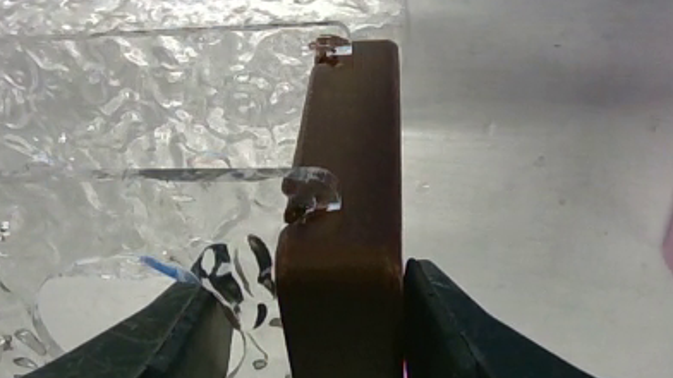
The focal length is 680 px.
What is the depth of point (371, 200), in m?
0.11
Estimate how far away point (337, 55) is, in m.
0.15
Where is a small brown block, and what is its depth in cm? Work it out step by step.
Position in the image: (339, 260)
Opposite edges: (277, 258), (400, 258)
Apparent span = 400 - 277 = 123 px
Real span: about 1.9 cm
Depth = focal length * real span / apparent span = 680 * 1.9 / 123 = 10.5 cm
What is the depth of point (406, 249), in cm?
26.0
